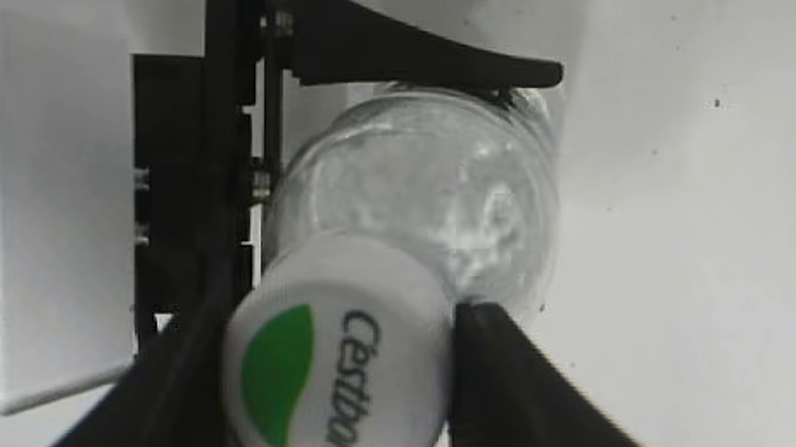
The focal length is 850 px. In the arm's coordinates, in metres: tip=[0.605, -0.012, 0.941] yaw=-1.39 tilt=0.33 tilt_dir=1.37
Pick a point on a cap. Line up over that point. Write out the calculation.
Cap: at (337, 385)
Spot straight below the gripper: (341, 367)
Gap right in the picture ≈ 0.003 m
Gap up in the picture ≈ 0.005 m (measured in the arm's xy plane; from this camera angle, the point appears below the landing spot)
Picture right, in the arm's axes = (cos(yaw), sin(yaw)) = (cos(-1.39), sin(-1.39)) = (0.180, -0.984)
Picture up, in the arm's axes = (-sin(yaw), cos(yaw)) = (0.984, 0.180)
Move = gap right * picture right + gap up * picture up = 0.003 * (0.180, -0.984) + 0.005 * (0.984, 0.180) = (0.005, -0.002) m
New position = tip + move = (0.605, -0.012) + (0.005, -0.002) = (0.610, -0.014) m
Length of the move = sqrt(0.005^2 + (-0.002)^2) = 0.005 m
Already lined up (within 0.02 m)? 0.005 < 0.02, so yes
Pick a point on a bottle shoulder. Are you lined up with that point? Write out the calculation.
Bottle shoulder: at (432, 176)
Spot straight below the gripper: (341, 367)
Gap right in the picture ≈ 0.001 m
Gap up in the picture ≈ 0.013 m
Picture right, in the arm's axes = (cos(yaw), sin(yaw)) = (cos(-1.39), sin(-1.39)) = (0.180, -0.984)
Picture up, in the arm's axes = (-sin(yaw), cos(yaw)) = (0.984, 0.180)
Move = gap right * picture right + gap up * picture up = 0.001 * (0.180, -0.984) + 0.013 * (0.984, 0.180) = (0.013, 0.001) m
New position = tip + move = (0.605, -0.012) + (0.013, 0.001) = (0.618, -0.011) m
Length of the move = sqrt(0.013^2 + 0.001^2) = 0.013 m
Lined up (within 0.02 m)? 0.013 < 0.02, so yes
